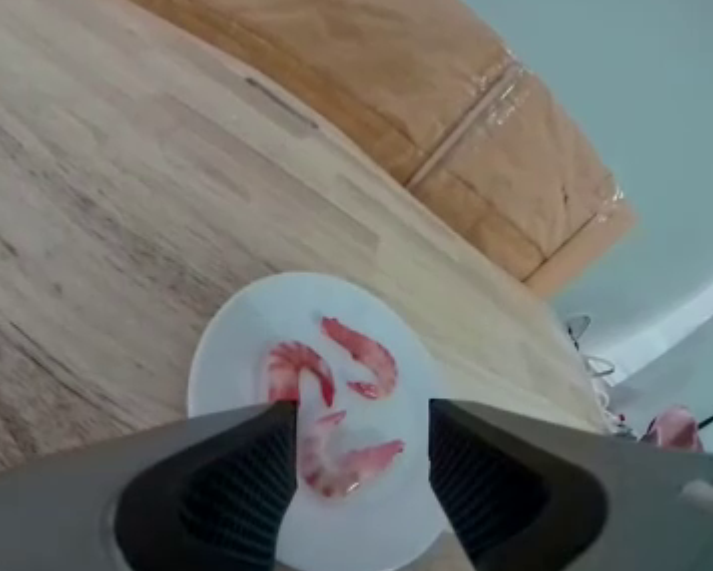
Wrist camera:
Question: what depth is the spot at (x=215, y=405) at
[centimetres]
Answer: I'd say 11.5 centimetres.

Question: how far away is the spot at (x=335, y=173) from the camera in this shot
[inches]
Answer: 12.7 inches, roughly.

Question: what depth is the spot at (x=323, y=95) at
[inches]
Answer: Estimated at 16.3 inches.

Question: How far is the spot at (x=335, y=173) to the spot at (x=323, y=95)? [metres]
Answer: About 0.192 metres apart.

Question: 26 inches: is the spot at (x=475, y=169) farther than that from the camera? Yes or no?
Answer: no

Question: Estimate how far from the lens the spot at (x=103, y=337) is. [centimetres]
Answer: Estimated at 10.5 centimetres.

